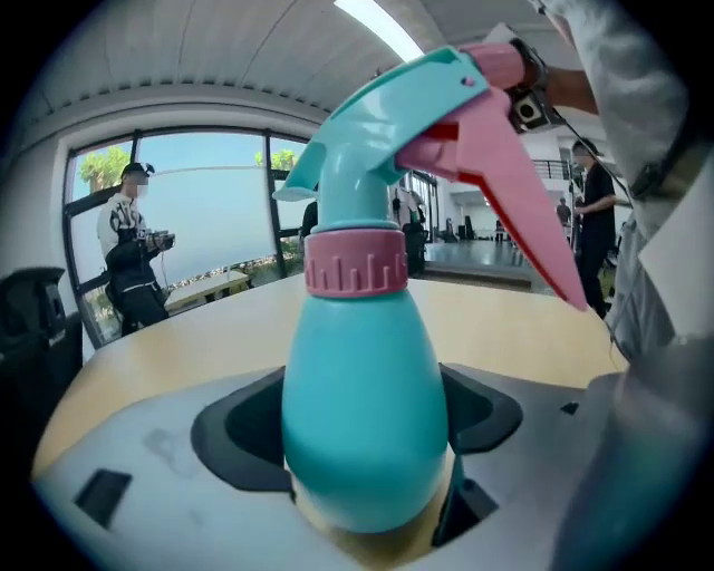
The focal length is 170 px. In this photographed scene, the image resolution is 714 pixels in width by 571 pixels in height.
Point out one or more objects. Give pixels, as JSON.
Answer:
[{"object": "teal plastic spray bottle", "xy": [363, 413]}]

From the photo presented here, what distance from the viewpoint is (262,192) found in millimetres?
2089

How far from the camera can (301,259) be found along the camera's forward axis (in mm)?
2701

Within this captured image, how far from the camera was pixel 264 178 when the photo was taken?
2.069 metres

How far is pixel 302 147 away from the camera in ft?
7.896

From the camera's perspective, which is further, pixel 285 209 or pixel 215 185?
pixel 285 209

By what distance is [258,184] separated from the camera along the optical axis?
2014 mm

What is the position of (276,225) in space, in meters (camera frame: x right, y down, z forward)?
(-1.285, -0.885, 2.312)

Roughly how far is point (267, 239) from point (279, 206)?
1.795 feet

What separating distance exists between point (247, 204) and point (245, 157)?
716mm

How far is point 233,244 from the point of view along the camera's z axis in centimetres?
191.2

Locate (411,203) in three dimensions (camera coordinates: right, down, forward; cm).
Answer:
(124.3, -202.3, 388.6)

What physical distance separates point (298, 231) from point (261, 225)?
594mm

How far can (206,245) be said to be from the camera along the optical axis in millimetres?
1647

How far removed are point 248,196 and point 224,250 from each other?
818mm

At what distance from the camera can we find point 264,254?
2272 millimetres
